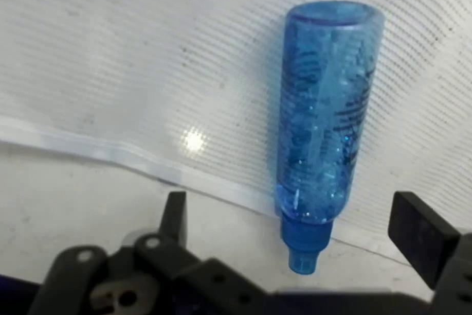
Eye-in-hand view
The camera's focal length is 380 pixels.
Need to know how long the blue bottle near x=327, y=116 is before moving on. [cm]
Roughly 11.0 centimeters

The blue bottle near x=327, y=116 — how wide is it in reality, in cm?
Roughly 3.0 centimeters

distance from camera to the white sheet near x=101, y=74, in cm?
Roughly 13.8 centimeters

